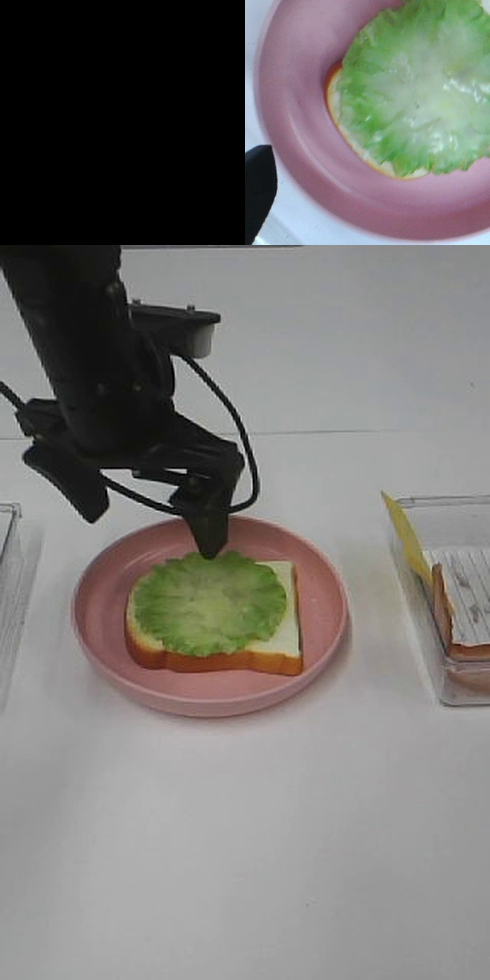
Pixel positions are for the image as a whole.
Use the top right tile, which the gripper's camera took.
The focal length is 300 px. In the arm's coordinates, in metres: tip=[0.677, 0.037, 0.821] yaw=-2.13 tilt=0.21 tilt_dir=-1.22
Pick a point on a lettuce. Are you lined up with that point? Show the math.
Lettuce: pixel (434, 83)
Where the gripper would land: (382, 121)
Gap right in the picture ≈ 0.029 m
Gap up in the picture ≈ 0.023 m
Picture right, in the arm's axes = (cos(yaw), sin(yaw)) = (cos(-2.13), sin(-2.13)) = (-0.531, -0.848)
Picture up, in the arm's axes = (-sin(yaw), cos(yaw)) = (0.848, -0.531)
Move = gap right × picture right + gap up × picture up = 0.029 × (-0.531, -0.848) + 0.023 × (0.848, -0.531) = (0.004, -0.037) m
Goal = tip + move = (0.677, 0.037) + (0.004, -0.037) = (0.681, 0.000) m
Distance to move = √(0.004² + (-0.037)²) = 0.037 m
Lined up (within 0.02 m)? 0.037 ≥ 0.02, so no
